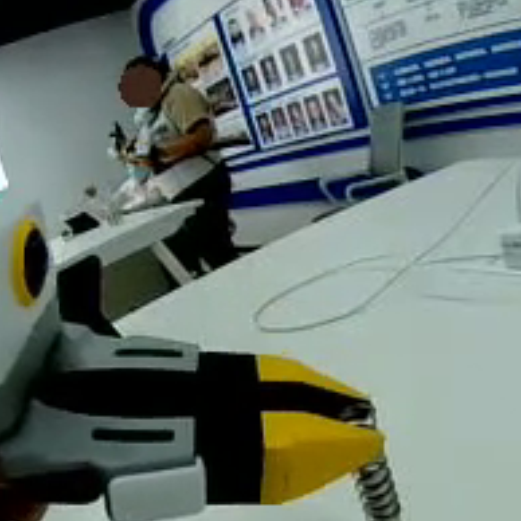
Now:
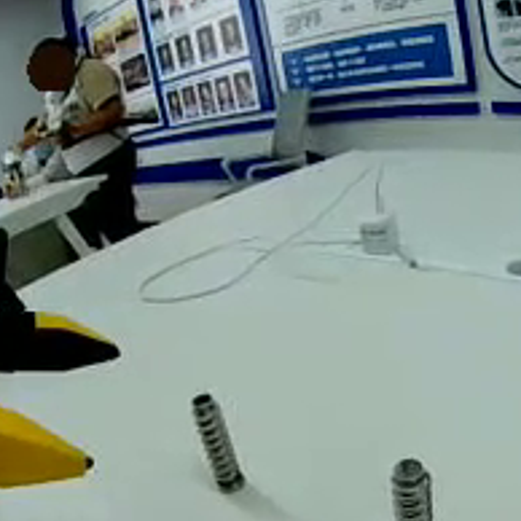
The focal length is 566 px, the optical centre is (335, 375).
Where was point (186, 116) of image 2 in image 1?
[278, 138]
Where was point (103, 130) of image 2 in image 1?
[194, 153]
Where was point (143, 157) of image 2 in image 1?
[237, 181]
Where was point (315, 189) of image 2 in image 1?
[441, 201]
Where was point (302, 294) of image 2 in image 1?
[446, 318]
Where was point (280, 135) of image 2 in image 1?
[376, 152]
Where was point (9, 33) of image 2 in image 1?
[88, 66]
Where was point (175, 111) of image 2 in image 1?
[266, 133]
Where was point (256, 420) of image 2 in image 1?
[422, 479]
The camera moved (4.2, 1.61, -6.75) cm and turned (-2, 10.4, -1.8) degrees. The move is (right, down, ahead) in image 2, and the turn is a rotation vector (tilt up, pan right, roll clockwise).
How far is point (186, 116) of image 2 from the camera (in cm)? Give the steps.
Same point in image 1: (278, 138)
Lens distortion: too large to triangulate
Estimated depth: about 341.8 cm
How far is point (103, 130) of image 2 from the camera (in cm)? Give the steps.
Same point in image 1: (194, 153)
Lens distortion: too large to triangulate
Estimated depth: about 222.5 cm
